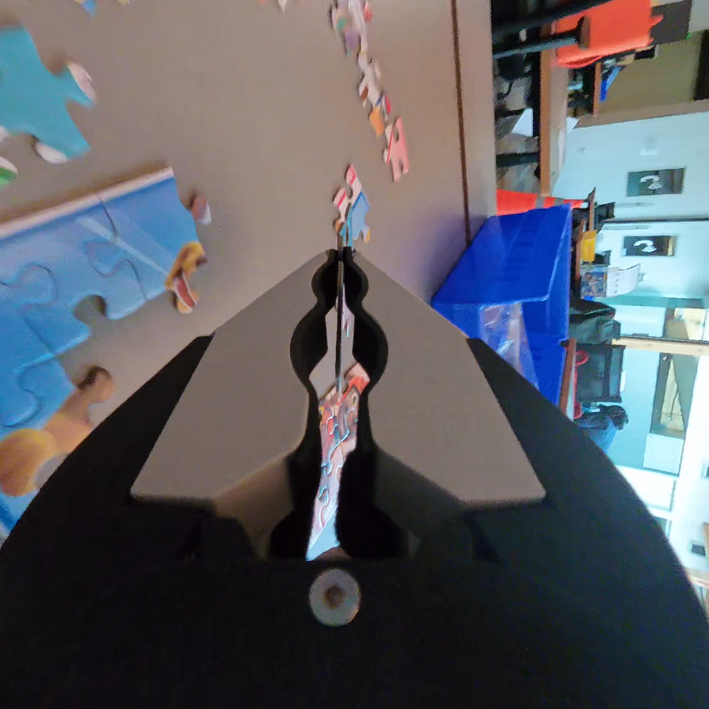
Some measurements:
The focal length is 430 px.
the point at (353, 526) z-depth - 0.265 m
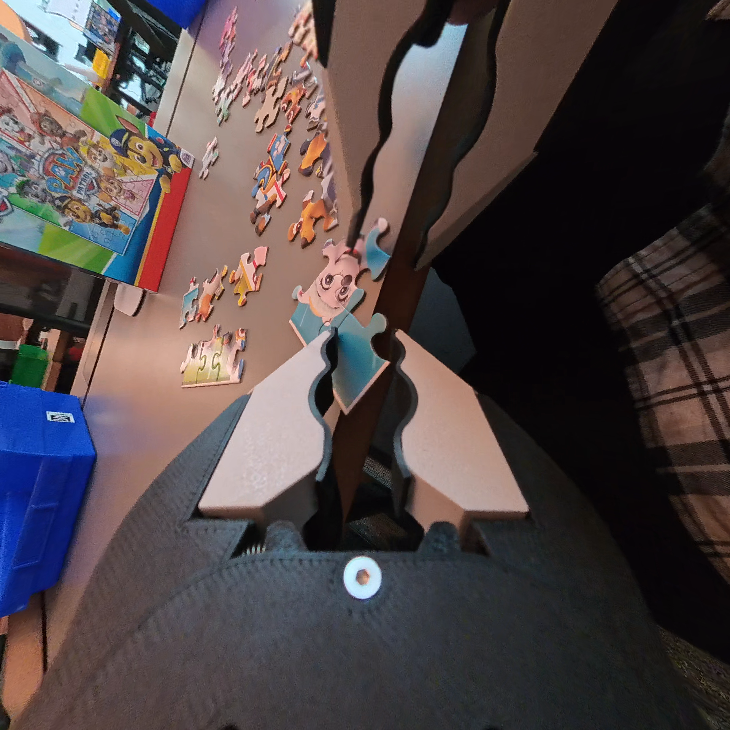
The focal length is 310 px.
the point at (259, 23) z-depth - 0.328 m
